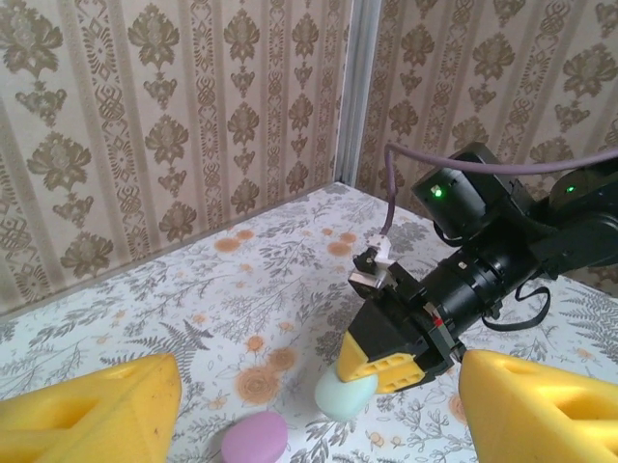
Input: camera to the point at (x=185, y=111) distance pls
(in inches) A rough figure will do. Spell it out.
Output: Twenty-two inches.
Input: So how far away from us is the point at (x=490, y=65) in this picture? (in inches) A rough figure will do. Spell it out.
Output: Twenty-five inches.
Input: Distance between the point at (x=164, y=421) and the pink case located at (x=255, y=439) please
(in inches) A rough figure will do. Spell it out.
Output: Eleven inches.
